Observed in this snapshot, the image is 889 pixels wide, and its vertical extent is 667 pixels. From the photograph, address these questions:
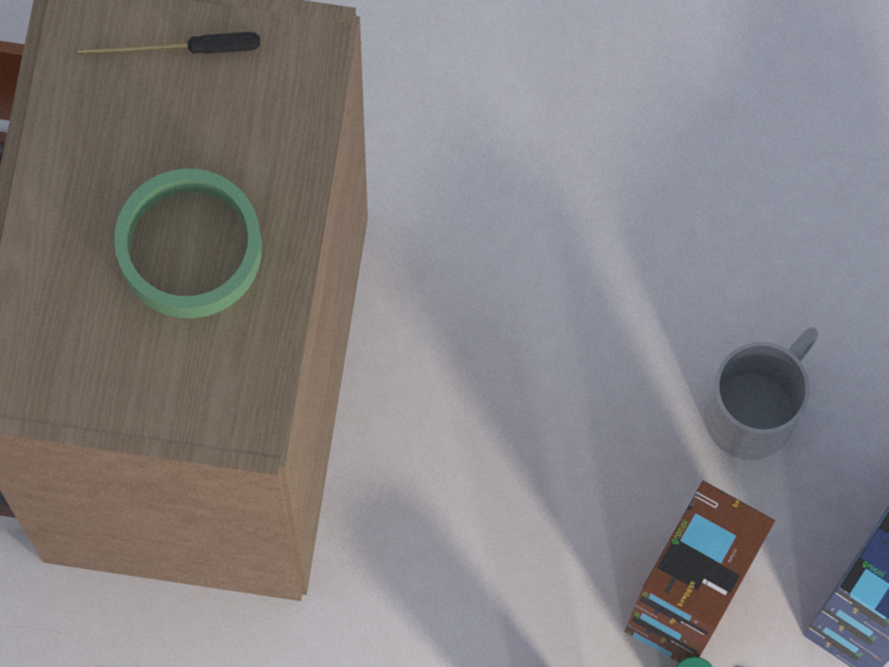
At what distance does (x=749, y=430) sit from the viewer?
2264mm

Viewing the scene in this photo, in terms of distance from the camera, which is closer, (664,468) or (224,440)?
(224,440)

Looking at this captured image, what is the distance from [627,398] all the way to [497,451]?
109 mm

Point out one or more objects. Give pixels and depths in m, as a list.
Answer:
- screwdriver (197, 44): 1.959 m
- mug (758, 397): 2.357 m

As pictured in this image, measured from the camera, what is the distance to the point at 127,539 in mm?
2175

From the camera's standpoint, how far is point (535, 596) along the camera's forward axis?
91.27 inches

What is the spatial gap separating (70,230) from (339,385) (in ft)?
1.478

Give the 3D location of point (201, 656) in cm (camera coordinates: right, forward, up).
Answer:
(-18.3, 230.3, -24.4)

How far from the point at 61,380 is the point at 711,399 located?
589 mm

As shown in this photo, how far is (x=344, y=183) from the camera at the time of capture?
2067mm

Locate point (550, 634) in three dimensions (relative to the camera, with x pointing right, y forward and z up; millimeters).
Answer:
(80, 2311, -227)

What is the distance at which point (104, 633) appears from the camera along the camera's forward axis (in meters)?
2.307

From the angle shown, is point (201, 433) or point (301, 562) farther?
point (301, 562)

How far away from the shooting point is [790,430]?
2.294 metres

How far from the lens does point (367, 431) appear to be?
2.350 m

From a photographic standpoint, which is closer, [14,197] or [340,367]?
[14,197]

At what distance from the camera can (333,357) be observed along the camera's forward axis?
2213 mm

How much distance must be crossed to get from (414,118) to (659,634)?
0.464 meters
